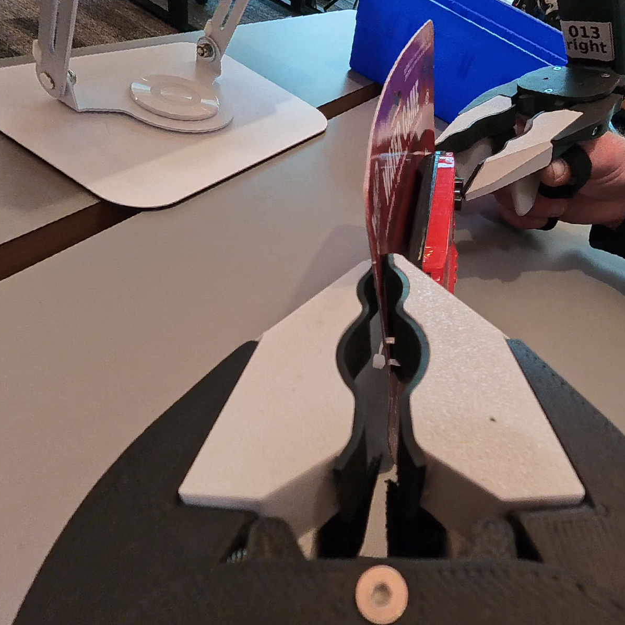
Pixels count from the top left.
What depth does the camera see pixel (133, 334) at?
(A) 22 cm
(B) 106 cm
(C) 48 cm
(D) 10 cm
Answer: A
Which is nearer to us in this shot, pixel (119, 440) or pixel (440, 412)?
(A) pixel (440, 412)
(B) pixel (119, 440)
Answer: A
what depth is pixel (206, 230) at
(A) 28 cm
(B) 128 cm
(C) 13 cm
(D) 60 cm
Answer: A
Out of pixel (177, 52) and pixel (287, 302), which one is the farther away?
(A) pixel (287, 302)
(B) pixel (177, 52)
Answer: B
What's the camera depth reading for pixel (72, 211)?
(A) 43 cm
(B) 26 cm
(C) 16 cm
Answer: B
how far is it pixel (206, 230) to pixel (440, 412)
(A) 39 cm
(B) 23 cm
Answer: B
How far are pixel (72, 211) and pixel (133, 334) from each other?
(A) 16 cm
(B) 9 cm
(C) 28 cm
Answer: B
